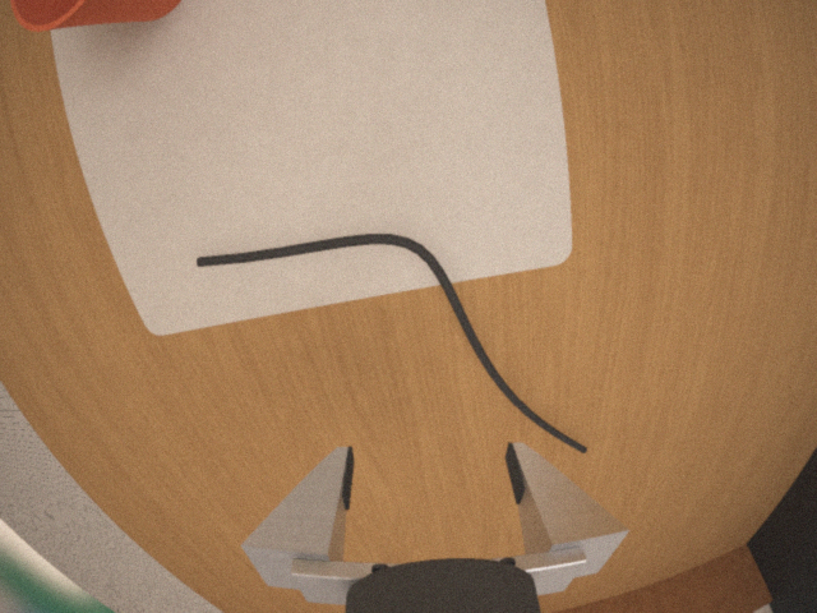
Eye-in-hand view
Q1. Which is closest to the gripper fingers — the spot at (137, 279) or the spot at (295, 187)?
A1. the spot at (295, 187)

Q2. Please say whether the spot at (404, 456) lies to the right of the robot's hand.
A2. nope

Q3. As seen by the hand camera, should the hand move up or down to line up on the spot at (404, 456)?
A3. down

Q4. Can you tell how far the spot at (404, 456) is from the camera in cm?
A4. about 33.4 centimetres

